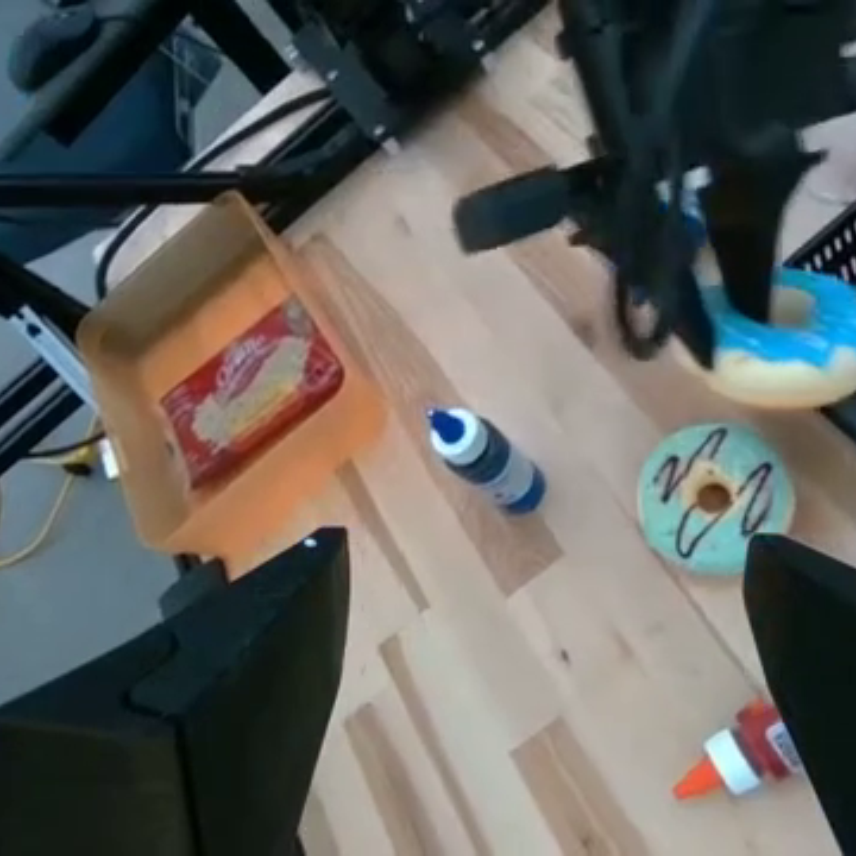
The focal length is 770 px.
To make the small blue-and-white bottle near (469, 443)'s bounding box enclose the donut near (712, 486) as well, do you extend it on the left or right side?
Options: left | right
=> right
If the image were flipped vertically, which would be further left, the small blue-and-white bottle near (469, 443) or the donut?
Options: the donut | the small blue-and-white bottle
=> the small blue-and-white bottle
